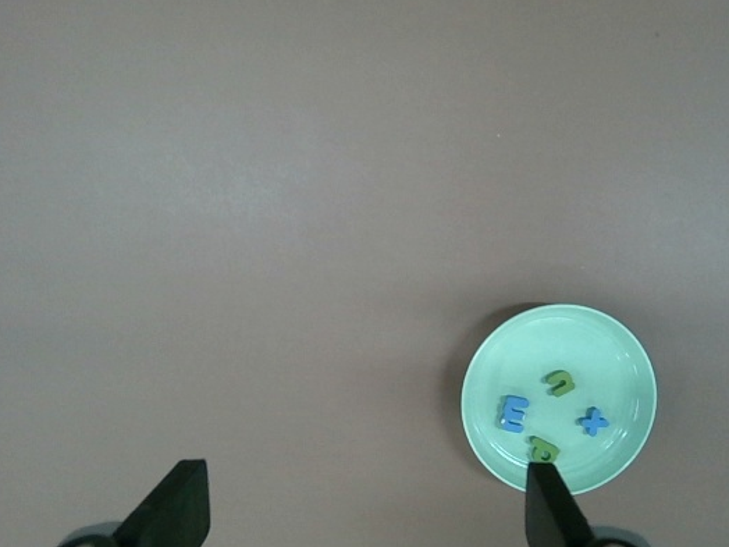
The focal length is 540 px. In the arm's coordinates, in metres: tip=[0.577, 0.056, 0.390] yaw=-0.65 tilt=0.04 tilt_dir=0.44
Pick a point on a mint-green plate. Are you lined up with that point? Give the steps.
Mint-green plate: pixel (580, 341)
Where the gripper would land: (385, 327)
Gap right in the image ≈ 0.203 m
Gap up in the image ≈ -0.018 m
Image right, in the arm's axes = (cos(yaw), sin(yaw)) = (cos(-0.65), sin(-0.65)) = (0.796, -0.605)
Image up, in the arm's axes = (-sin(yaw), cos(yaw)) = (0.605, 0.796)
Move = gap right × image right + gap up × image up = 0.203 × (0.796, -0.605) + (-0.018) × (0.605, 0.796) = (0.151, -0.137) m
Goal = tip + move = (0.577, 0.056) + (0.151, -0.137) = (0.728, -0.081) m
Distance to move = √(0.151² + (-0.137)²) = 0.204 m
Lined up (within 0.02 m)? 0.204 ≥ 0.02, so no
